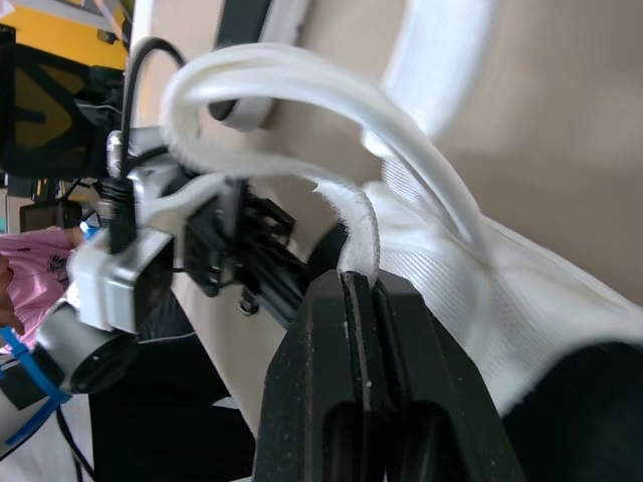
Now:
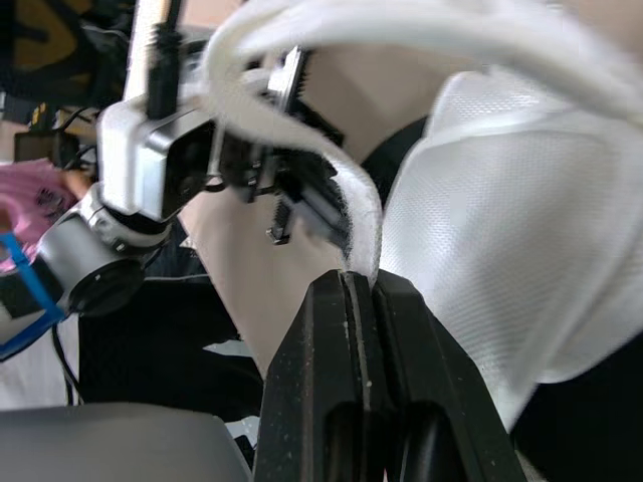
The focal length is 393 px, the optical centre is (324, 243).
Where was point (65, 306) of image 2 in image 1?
[68, 389]
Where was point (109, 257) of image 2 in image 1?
[104, 338]
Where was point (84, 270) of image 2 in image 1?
[83, 353]
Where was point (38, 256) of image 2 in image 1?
[38, 345]
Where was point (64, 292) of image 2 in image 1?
[66, 376]
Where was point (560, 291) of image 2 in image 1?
hidden
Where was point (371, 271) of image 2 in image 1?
on the gripper
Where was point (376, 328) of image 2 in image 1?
on the gripper
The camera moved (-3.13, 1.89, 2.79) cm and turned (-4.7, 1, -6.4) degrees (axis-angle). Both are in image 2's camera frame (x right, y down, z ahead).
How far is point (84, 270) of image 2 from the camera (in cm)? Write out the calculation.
In image 1: (83, 353)
Lens distortion: small
Without the rotation = (83, 353) rotated by (4.7, -1, 6.4) degrees = (69, 292)
Parallax in y = 292 - 270 = 22 px
Pixels from centre = 292 - 243 = 49 px
Depth = (focal length * move down - pixels from centre * move ahead) / parallax = (393 * 1.89 - 49 * 2.79) / 22 = (742.77 - 136.71) / 22 = 606.06 / 22 = 27.5 cm
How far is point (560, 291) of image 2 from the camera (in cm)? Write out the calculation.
In image 1: hidden, so can't triangulate
Estimated depth: about 11.4 cm
